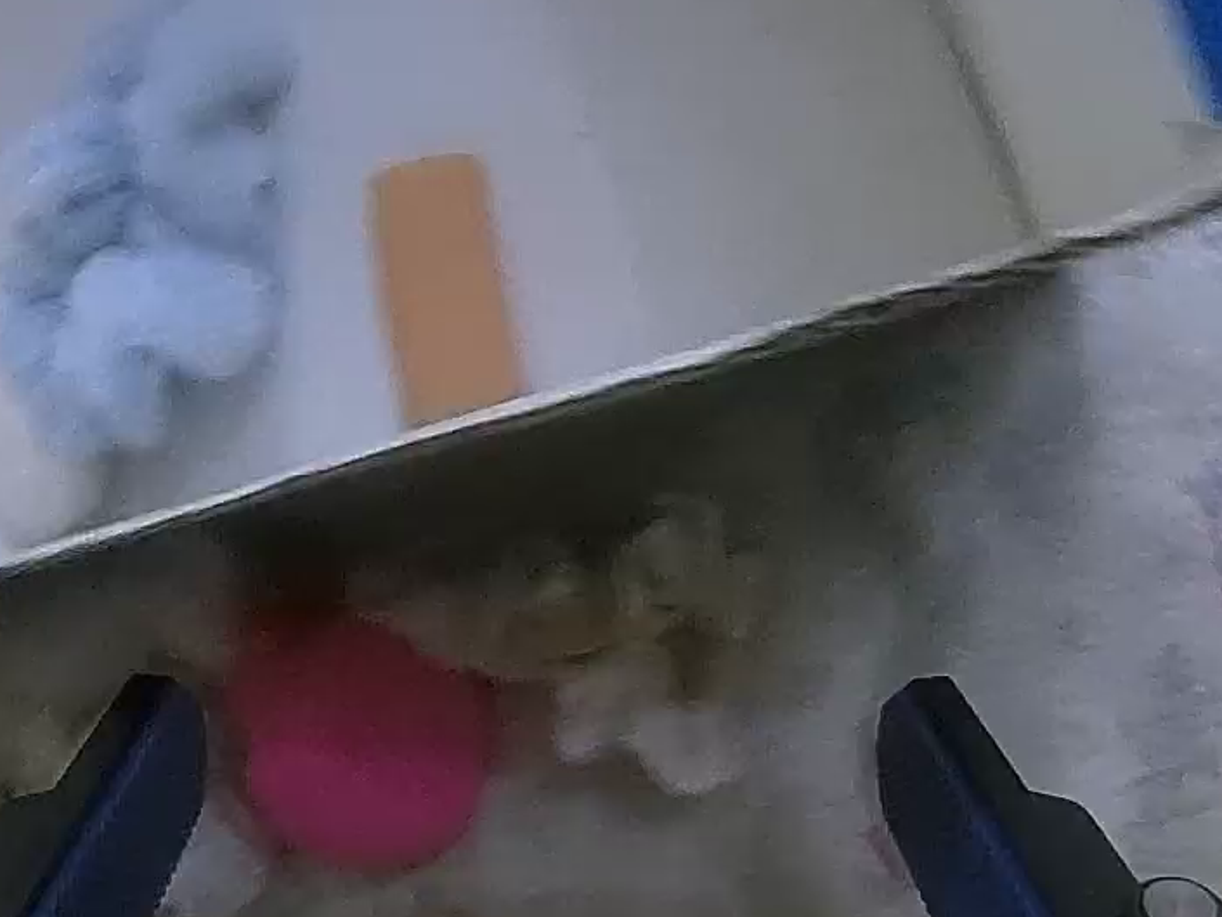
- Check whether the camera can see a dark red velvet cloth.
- no
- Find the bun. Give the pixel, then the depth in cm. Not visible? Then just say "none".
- none
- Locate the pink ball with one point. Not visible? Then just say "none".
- (356, 741)
